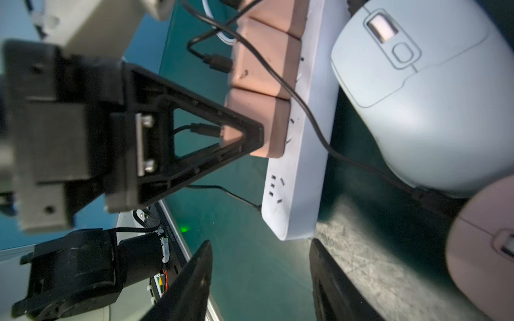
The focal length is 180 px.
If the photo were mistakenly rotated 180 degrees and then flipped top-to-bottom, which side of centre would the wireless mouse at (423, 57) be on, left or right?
left

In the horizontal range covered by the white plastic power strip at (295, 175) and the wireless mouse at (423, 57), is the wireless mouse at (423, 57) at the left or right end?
right

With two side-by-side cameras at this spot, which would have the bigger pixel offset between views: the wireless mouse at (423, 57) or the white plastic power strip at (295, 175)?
the wireless mouse

